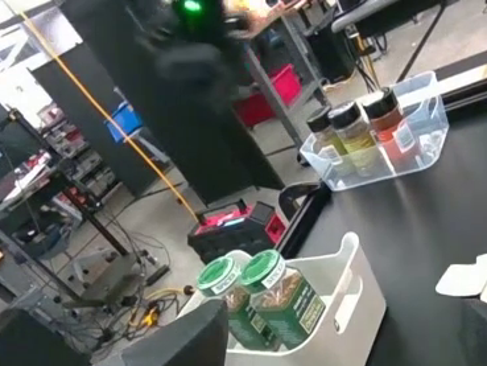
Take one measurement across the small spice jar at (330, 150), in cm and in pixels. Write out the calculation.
Actual size ≈ 10.0 cm
Edge pixels: (315, 112), (340, 176)
Size in the image = √((340 - 315)² + (176 - 112)²) = 69 px
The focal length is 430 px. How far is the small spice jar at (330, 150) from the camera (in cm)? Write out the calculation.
Distance from the camera = focal length × actual size / size in the image = 430 × 10.0 / 69 = 62.3 cm
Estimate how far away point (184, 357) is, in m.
0.08
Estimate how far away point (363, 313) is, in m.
0.38
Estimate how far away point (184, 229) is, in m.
3.62
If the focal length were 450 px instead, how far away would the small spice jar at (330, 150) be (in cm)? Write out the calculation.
Distance from the camera = focal length × actual size / size in the image = 450 × 10.0 / 69 = 65.2 cm
